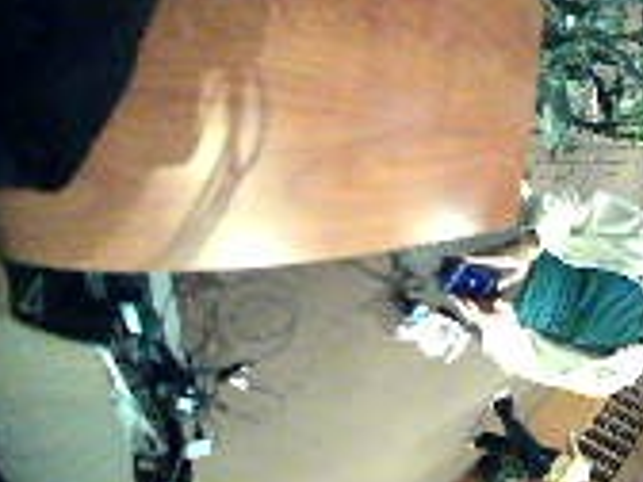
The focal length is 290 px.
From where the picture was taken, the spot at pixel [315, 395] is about 146 cm away.
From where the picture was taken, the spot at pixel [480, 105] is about 23 cm away.
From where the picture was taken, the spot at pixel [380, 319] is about 140 cm away.
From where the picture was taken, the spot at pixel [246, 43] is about 16 cm away.
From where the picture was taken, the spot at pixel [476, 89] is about 22 cm away.
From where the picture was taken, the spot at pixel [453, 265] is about 53 cm away.
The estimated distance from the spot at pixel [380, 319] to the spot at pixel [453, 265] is 93 cm.
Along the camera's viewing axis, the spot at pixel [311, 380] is 140 cm out.
